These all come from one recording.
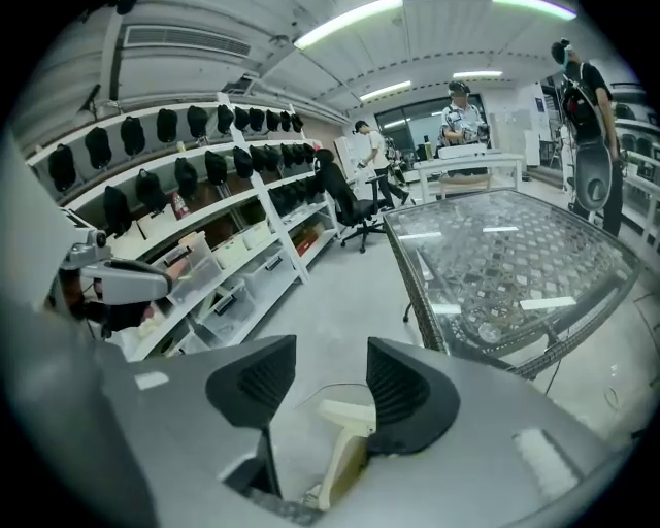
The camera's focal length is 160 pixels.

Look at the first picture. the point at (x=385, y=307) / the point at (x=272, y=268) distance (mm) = 882
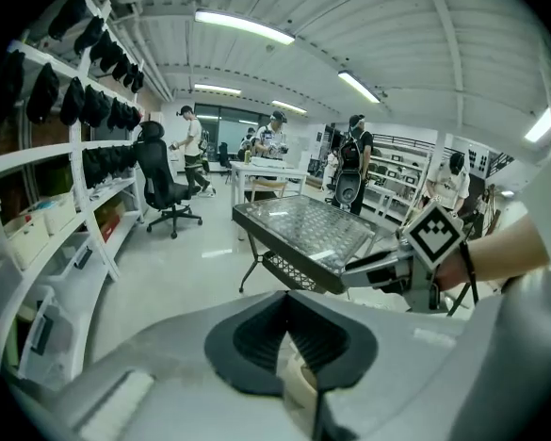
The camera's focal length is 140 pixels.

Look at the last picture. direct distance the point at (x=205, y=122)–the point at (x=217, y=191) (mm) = 3215
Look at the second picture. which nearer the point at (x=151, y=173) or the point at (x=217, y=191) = point at (x=151, y=173)
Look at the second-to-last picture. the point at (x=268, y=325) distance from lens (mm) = 1220
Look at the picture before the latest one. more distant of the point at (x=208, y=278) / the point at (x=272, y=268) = point at (x=272, y=268)
